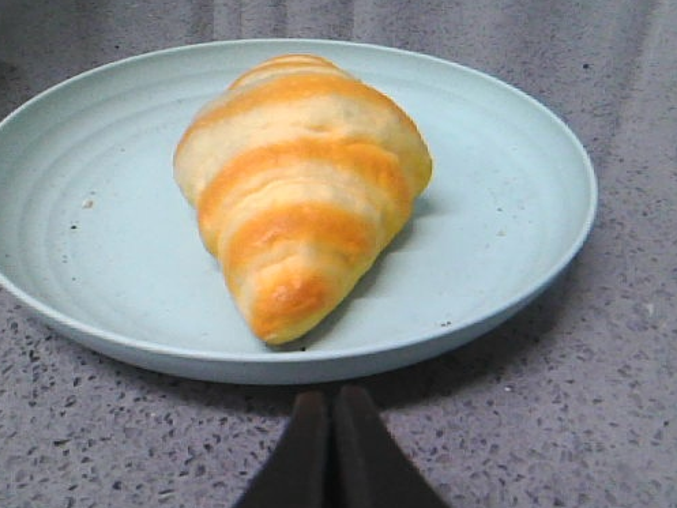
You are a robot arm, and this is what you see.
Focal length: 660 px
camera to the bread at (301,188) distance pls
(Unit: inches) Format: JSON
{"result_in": 7.6}
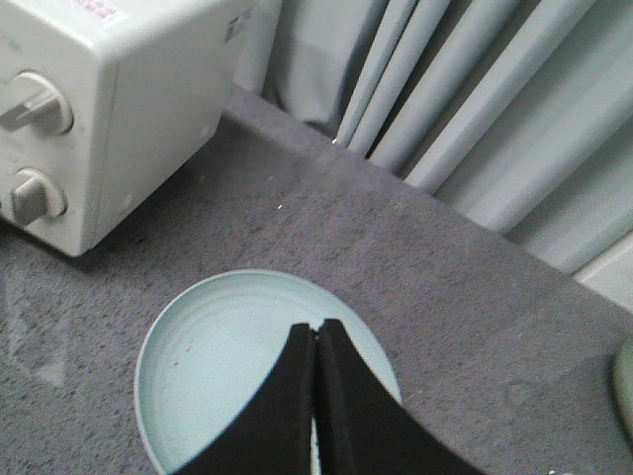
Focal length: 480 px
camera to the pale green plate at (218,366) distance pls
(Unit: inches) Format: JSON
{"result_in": 14.7}
